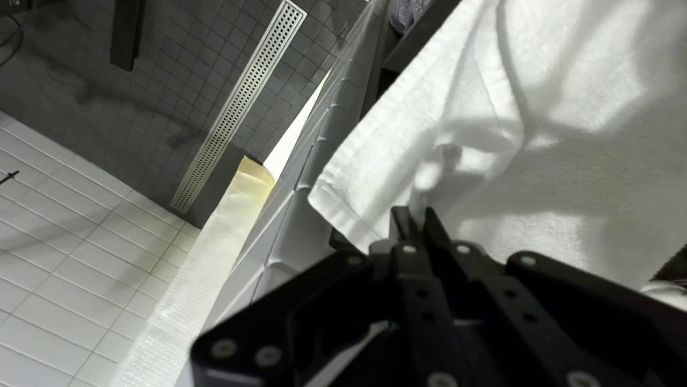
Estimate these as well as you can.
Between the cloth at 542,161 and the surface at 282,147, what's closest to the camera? cloth at 542,161
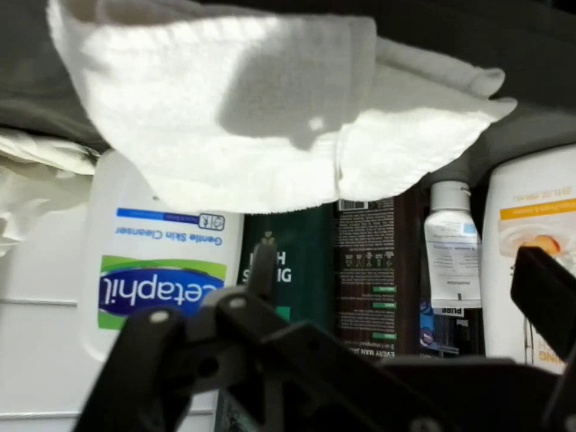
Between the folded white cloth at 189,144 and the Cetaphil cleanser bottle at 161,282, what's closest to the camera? folded white cloth
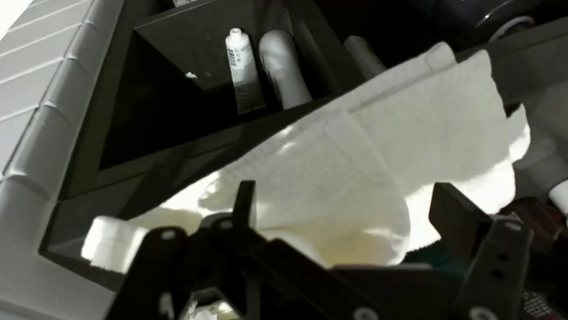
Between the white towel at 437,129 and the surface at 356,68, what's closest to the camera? white towel at 437,129
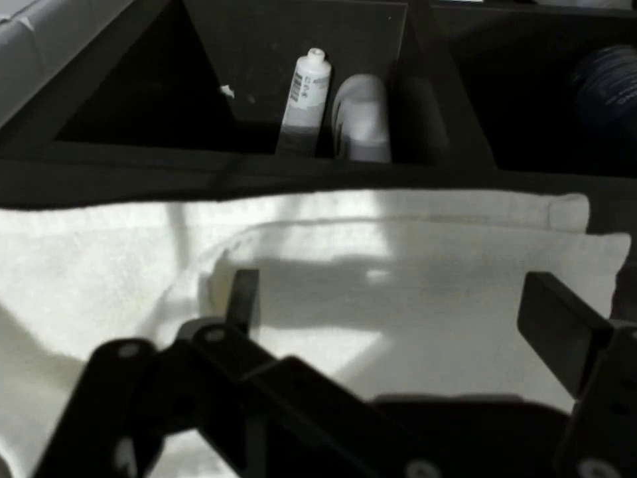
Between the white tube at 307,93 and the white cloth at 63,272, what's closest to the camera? white cloth
